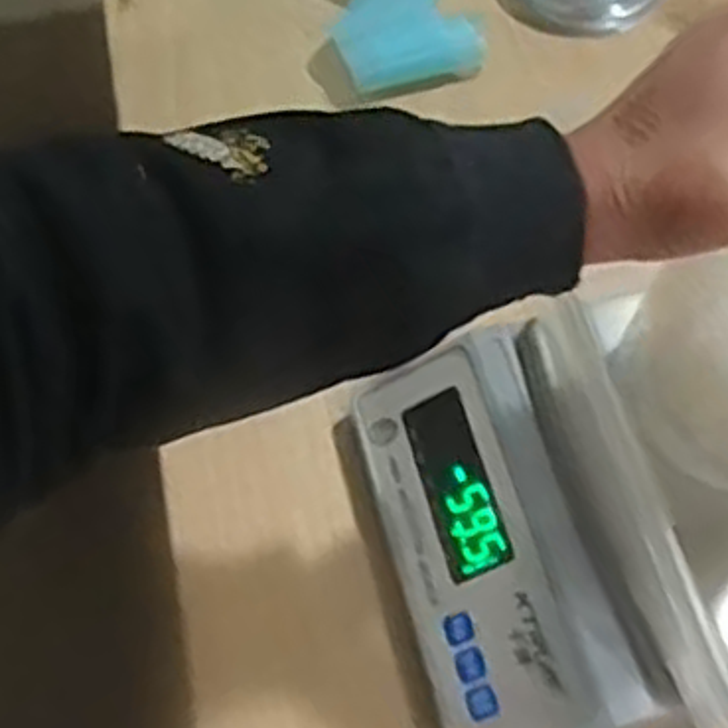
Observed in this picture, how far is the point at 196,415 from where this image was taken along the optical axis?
36.3 centimetres

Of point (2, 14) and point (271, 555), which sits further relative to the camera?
point (2, 14)

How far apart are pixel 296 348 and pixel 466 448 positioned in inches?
8.93

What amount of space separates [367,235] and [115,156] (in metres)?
0.078

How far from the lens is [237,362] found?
1.171 feet

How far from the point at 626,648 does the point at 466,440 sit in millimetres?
119

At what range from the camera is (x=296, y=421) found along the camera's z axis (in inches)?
24.19

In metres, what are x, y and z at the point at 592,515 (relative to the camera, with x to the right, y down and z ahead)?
(0.100, 0.065, 0.527)

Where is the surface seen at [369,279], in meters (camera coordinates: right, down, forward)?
(0.002, -0.026, 0.357)

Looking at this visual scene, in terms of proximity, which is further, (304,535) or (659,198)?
(304,535)

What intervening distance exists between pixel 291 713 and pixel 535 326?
21.4 centimetres

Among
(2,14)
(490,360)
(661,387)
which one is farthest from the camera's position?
(2,14)

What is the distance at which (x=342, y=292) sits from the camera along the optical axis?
0.357 m

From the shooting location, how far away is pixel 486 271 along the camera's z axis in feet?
1.188

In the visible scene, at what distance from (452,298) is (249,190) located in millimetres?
73

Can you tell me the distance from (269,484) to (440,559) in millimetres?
100

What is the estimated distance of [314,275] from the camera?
13.91 inches

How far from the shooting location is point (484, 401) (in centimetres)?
57.2

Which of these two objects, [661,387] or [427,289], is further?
[661,387]

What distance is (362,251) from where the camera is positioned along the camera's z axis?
13.93 inches

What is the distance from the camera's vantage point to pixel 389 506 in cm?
58.5

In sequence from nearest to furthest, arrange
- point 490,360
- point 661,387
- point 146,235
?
point 146,235, point 661,387, point 490,360

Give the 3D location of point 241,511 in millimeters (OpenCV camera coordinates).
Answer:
(-62, 73, 604)
